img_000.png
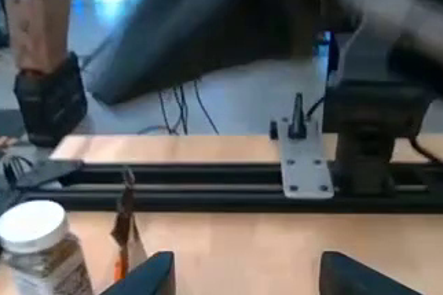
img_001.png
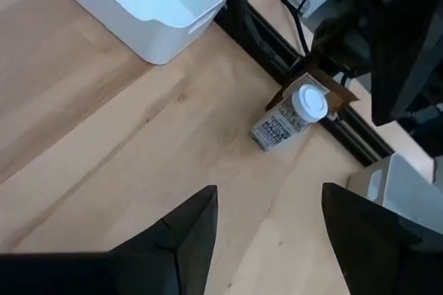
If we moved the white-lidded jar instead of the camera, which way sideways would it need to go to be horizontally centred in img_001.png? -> left
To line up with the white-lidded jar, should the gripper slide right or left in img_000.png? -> left
